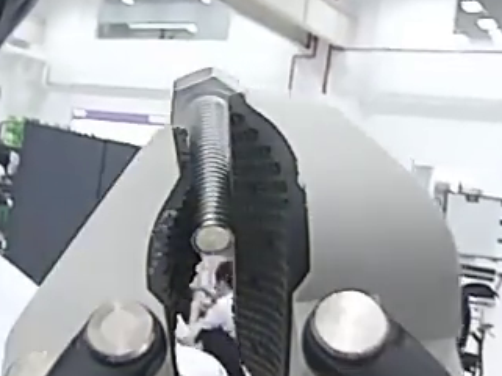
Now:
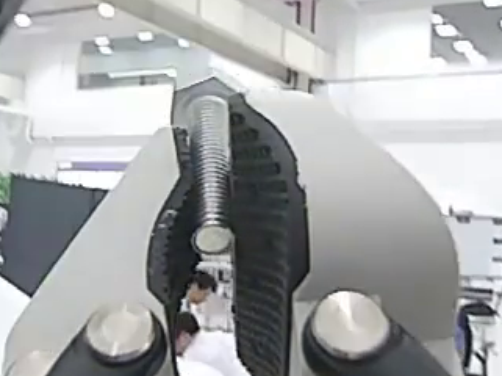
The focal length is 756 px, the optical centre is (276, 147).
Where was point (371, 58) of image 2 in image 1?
[393, 29]
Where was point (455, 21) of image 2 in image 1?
out of view
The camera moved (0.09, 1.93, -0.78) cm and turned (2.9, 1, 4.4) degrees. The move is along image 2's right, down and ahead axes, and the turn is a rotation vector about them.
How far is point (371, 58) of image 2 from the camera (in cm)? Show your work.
Match in image 1: (393, 29)
Lens distortion: small
With the camera's turn undone = (393, 29) rotated by (-2.9, -1, -4.4) degrees = (371, 60)
Disparity in y = 60 - 58 = 2 px, too small to triangulate
Estimated depth ~ 784.0 cm
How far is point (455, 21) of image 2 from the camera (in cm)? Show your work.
Match in image 1: out of view, so can't triangulate
Estimated depth ~ 761.8 cm
